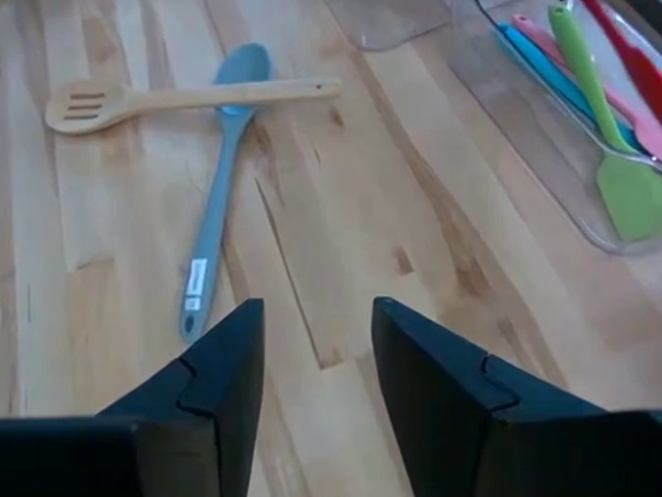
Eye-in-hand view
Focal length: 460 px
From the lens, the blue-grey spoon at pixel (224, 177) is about 375 mm away.
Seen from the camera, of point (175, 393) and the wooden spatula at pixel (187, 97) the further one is the wooden spatula at pixel (187, 97).
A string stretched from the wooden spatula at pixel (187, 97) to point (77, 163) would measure 122 mm.
